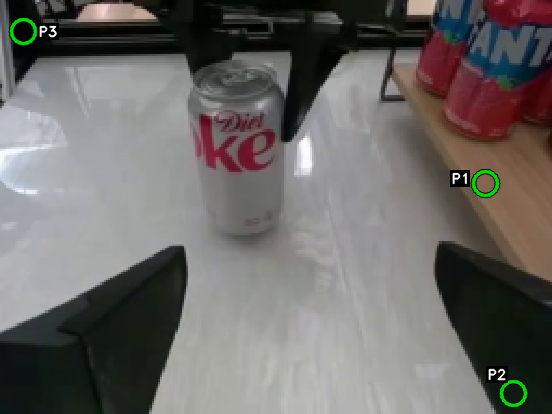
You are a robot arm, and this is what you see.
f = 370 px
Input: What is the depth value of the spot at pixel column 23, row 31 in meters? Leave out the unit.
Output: 0.495
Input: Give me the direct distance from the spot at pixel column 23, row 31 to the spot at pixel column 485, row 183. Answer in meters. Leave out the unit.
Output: 0.586
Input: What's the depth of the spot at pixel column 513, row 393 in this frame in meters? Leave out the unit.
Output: 0.079
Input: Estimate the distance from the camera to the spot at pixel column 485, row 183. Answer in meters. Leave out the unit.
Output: 0.295
